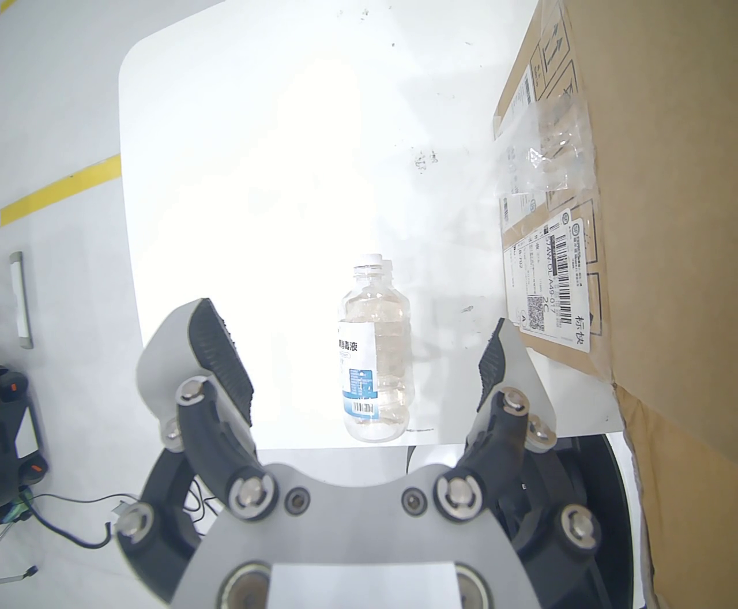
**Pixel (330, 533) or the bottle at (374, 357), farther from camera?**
the bottle at (374, 357)

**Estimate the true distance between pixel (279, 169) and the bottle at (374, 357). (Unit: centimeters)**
about 24.8 centimetres

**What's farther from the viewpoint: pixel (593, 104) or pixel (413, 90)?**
pixel (413, 90)

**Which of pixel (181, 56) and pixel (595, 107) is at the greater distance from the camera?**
pixel (181, 56)

